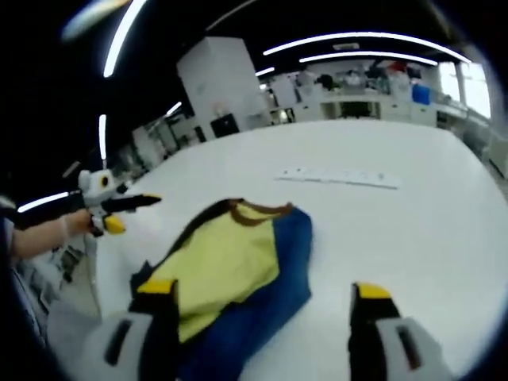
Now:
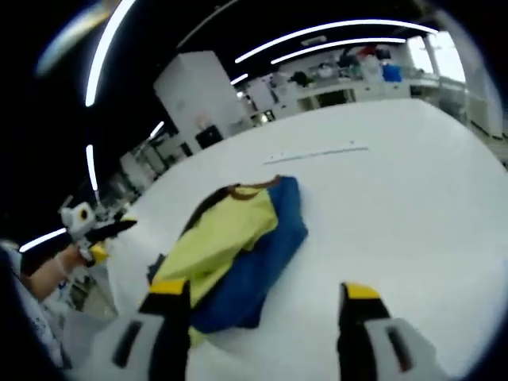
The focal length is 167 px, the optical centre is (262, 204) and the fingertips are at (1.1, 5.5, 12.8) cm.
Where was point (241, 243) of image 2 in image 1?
[231, 295]
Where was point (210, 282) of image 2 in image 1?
[197, 328]
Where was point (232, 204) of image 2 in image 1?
[231, 226]
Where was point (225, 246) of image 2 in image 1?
[213, 290]
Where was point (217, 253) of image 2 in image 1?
[204, 297]
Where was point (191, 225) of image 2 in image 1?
[180, 243]
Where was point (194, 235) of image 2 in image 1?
[181, 262]
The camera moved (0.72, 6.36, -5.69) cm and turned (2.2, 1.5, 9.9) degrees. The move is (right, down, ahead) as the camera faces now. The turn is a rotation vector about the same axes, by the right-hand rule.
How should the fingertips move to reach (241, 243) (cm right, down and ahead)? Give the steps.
Match in image 1: (231, 295)
Lens distortion: too large to triangulate
Depth ~ 21.8 cm
Right of the camera = (x - centre x) * depth / focal length = (241 - 262) * 21.8 / 167 = -2.7 cm
Down from the camera = (y - centre y) * depth / focal length = (243 - 204) * 21.8 / 167 = 5.1 cm
From the fingertips = (right, down, depth) - fingertips = (-2.7, 5.1, 21.8) - (1.1, 5.5, 12.8) = (-3.8, -0.4, 9.0) cm
Between the fingers? no
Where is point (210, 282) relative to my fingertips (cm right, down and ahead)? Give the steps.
Match in image 1: (197, 328)
Lens distortion: too large to triangulate
Depth ~ 17.9 cm
Right of the camera ~ -6.2 cm
Down from the camera ~ 9.4 cm
From the fingertips = (right, down, depth) - fingertips = (-6.2, 9.4, 17.9) - (1.1, 5.5, 12.8) = (-7.3, 3.9, 5.1) cm
Between the fingers? no
